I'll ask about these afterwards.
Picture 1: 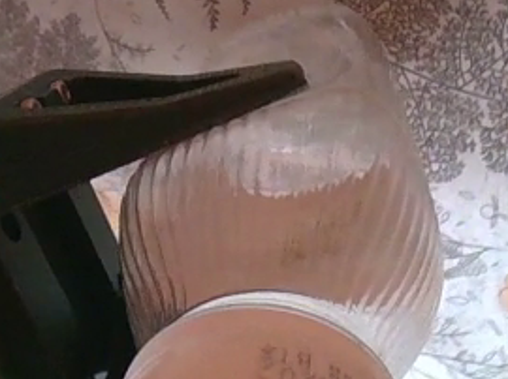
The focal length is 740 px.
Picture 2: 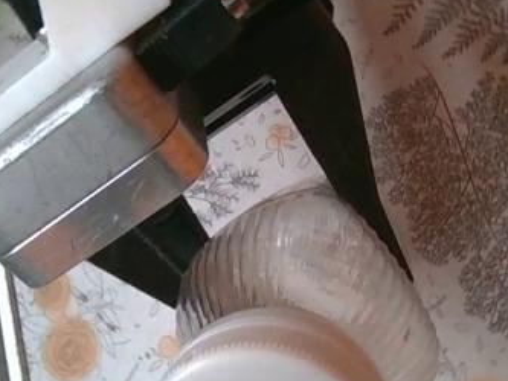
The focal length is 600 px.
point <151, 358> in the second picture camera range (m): 0.35
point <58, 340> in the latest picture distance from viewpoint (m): 0.36
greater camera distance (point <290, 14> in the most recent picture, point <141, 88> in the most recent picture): point <290, 14> in the most recent picture
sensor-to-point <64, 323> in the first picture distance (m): 0.18
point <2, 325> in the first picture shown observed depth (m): 0.17
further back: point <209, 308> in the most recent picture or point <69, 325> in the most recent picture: point <69, 325> in the most recent picture
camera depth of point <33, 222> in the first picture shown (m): 0.18
